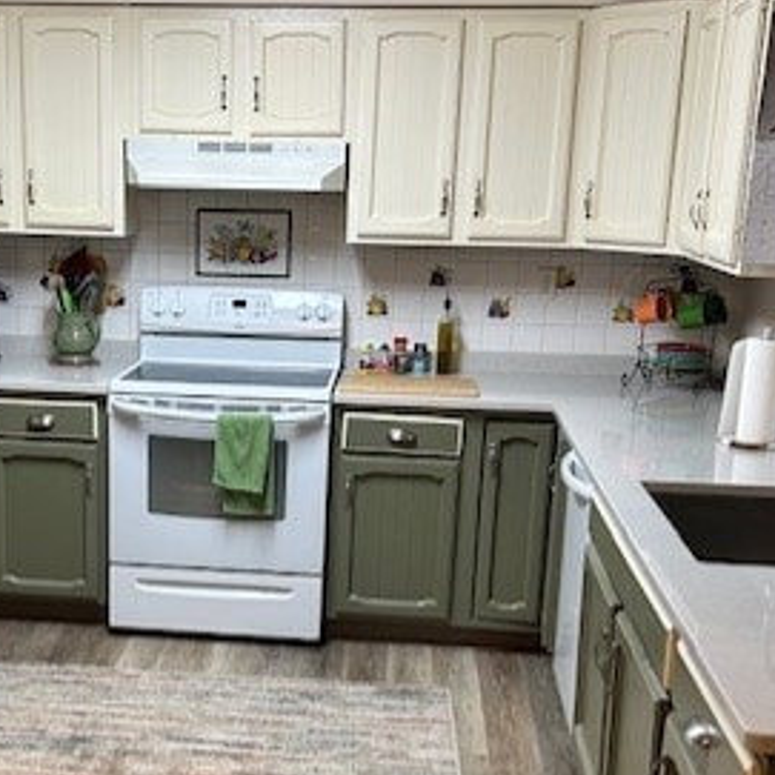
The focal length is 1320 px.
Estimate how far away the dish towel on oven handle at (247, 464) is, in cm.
427.9
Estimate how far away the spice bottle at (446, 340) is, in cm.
478.1
